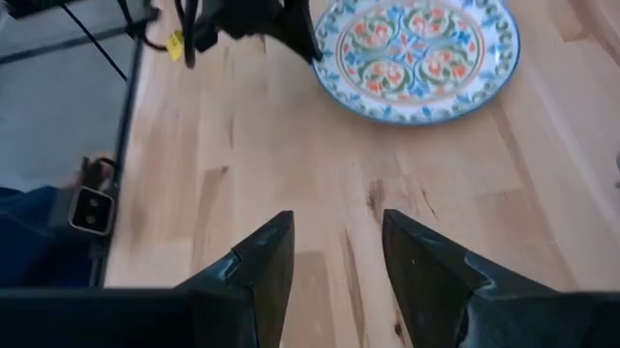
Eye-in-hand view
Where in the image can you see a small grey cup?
This photo doesn't show any small grey cup.
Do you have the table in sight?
Yes
